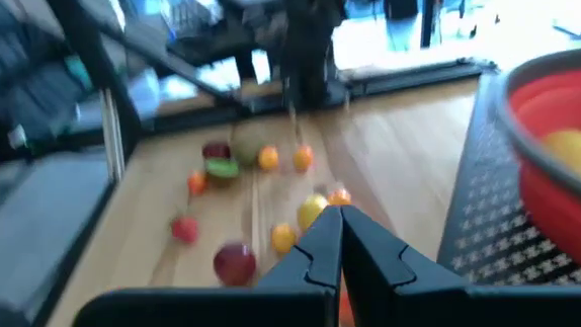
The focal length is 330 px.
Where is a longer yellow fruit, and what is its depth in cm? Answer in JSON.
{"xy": [314, 203], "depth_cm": 39.7}
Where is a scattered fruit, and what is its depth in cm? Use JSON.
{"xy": [233, 262], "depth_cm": 34.5}
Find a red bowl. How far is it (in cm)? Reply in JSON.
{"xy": [566, 90], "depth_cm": 24.9}
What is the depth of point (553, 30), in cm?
286.4
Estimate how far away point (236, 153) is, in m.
0.518
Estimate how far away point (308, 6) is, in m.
0.404
